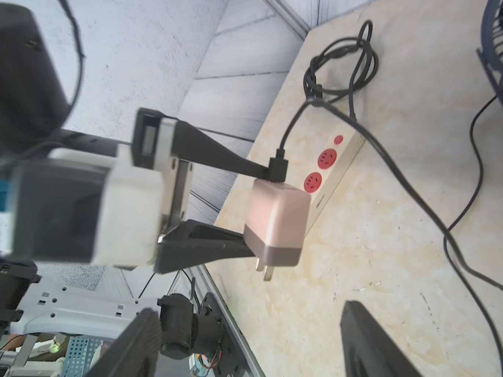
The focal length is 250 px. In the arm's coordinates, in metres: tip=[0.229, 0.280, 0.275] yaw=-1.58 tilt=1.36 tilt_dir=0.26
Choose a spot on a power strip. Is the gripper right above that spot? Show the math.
Power strip: pixel (335, 169)
Where the gripper would land: below the image
Offset right in the image ≈ -0.045 m
Offset up in the image ≈ 0.255 m
Image right, in the arm's axes = (cos(yaw), sin(yaw)) = (cos(-1.58), sin(-1.58)) = (-0.009, -1.000)
Image up, in the arm's axes = (-sin(yaw), cos(yaw)) = (1.000, -0.009)
Move = offset right * image right + offset up * image up = -0.045 * (-0.009, -1.000) + 0.255 * (1.000, -0.009) = (0.255, 0.043) m
New position = tip + move = (0.229, 0.280) + (0.255, 0.043) = (0.484, 0.323) m
Distance to move = sqrt(0.255^2 + 0.043^2) = 0.259 m
Lined up (within 0.02 m)? 0.259 >= 0.02, so no
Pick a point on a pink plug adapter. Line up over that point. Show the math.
Pink plug adapter: pixel (276, 222)
Where the gripper would land: below the image
Offset right in the image ≈ 0.003 m
Offset up in the image ≈ 0.047 m
Image right, in the arm's axes = (cos(yaw), sin(yaw)) = (cos(-1.58), sin(-1.58)) = (-0.009, -1.000)
Image up, in the arm's axes = (-sin(yaw), cos(yaw)) = (1.000, -0.009)
Move = offset right * image right + offset up * image up = 0.003 * (-0.009, -1.000) + 0.047 * (1.000, -0.009) = (0.047, -0.003) m
New position = tip + move = (0.229, 0.280) + (0.047, -0.003) = (0.276, 0.277) m
Distance to move = sqrt(0.047^2 + (-0.003)^2) = 0.047 m
Already lined up (within 0.02 m)? 0.047 >= 0.02, so no
